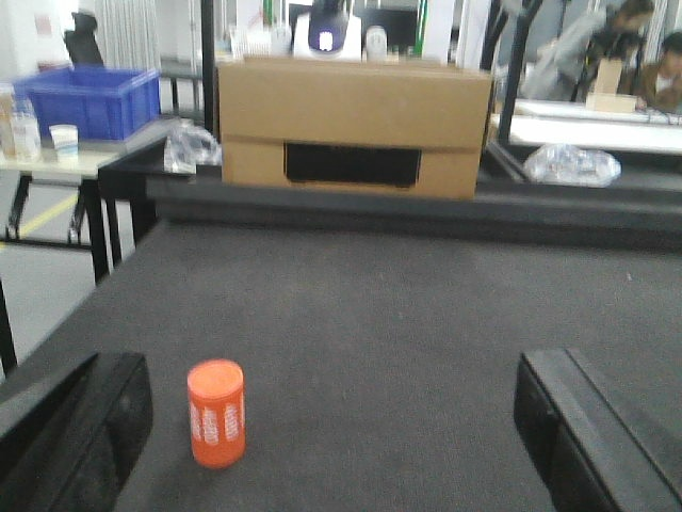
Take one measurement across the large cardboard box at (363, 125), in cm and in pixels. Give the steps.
Actual size ~ 45.9 cm
Edges: (221, 117), (484, 133)
Size in the image = sqrt((484 - 221)**2 + (133 - 117)**2) = 263 px
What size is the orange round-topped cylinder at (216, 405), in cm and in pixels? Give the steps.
Actual size ~ 9.2 cm
Edges: (215, 359), (218, 467)
Size in the image = sqrt((218 - 215)**2 + (467 - 359)**2) = 108 px
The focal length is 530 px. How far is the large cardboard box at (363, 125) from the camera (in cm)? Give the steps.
Distance from the camera = focal length * actual size / size in the image = 530 * 45.9 / 263 = 92.5 cm
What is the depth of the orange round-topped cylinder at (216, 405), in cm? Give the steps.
Distance from the camera = focal length * actual size / size in the image = 530 * 9.2 / 108 = 45.1 cm
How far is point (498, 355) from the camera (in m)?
0.64
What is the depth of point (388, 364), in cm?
61.3
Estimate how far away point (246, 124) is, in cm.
92.4
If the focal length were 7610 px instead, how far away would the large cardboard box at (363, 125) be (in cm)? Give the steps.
Distance from the camera = focal length * actual size / size in the image = 7610 * 45.9 / 263 = 1328.1 cm
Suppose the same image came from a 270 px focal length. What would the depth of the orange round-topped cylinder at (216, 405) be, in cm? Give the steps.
Distance from the camera = focal length * actual size / size in the image = 270 * 9.2 / 108 = 23.0 cm
